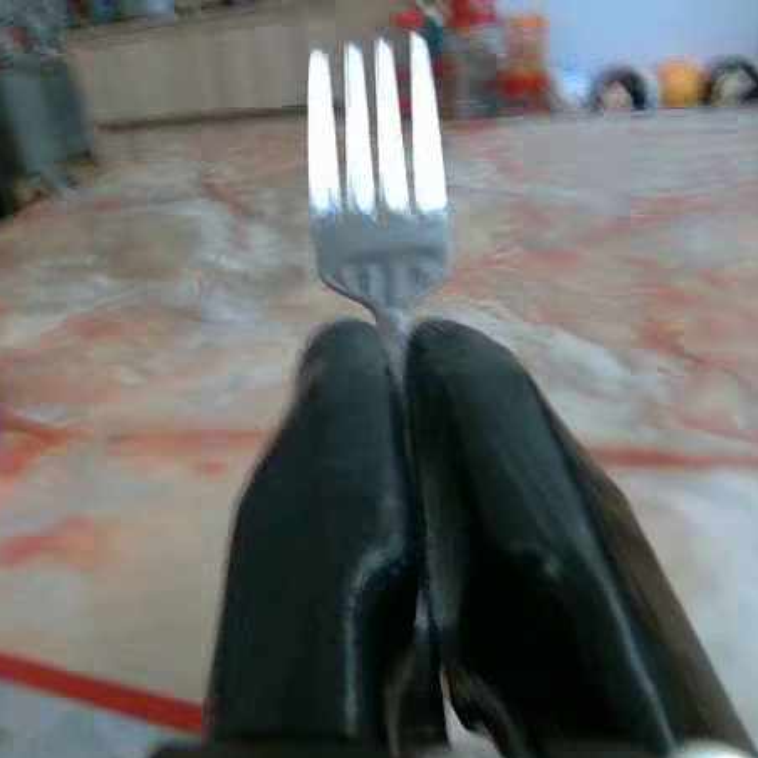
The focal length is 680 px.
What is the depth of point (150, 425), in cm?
34.3
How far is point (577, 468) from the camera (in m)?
0.07
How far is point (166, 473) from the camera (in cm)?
30.3
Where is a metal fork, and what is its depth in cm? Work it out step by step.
Position in the image: (381, 242)
Opposite edges: (312, 212), (445, 202)
Span in pixels = sqrt((445 - 312)^2 + (212 - 202)^2) = 133 px
Physical span ≈ 2.3 cm
Depth = focal length * physical span / span in pixels = 680 * 2.3 / 133 = 11.8 cm
